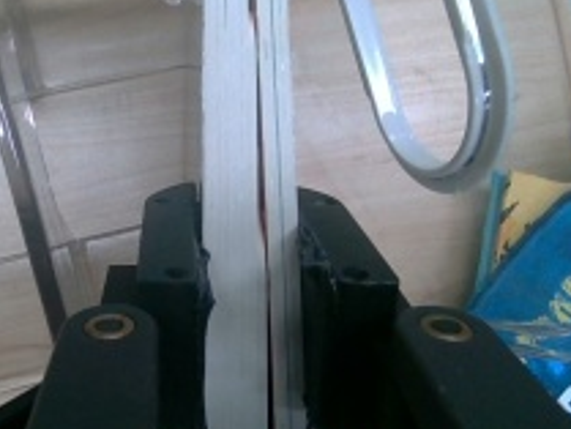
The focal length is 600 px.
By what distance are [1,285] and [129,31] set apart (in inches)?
4.17

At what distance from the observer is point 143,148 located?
216 mm

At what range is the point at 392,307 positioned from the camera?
0.278 feet

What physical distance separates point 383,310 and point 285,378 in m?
0.019

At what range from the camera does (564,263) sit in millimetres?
228

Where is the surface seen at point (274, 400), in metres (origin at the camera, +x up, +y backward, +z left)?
(-0.028, -0.089, 0.002)

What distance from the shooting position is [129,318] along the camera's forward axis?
0.074 metres

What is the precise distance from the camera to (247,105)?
9.9 centimetres

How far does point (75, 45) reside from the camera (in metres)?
0.213

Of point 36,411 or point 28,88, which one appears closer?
point 36,411

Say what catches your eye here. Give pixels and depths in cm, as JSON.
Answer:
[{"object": "thin book", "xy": [252, 173], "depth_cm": 9.7}]

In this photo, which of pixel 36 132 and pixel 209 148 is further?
pixel 36 132

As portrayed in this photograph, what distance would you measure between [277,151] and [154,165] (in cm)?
12.7

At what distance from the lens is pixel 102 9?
217 mm

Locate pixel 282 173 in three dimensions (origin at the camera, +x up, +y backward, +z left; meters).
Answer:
(0.007, -0.099, 0.001)

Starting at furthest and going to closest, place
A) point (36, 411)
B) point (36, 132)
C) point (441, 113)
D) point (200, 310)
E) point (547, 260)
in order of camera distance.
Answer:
1. point (441, 113)
2. point (547, 260)
3. point (36, 132)
4. point (200, 310)
5. point (36, 411)

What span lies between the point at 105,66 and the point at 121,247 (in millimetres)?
68

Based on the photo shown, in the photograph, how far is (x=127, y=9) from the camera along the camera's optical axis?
220mm
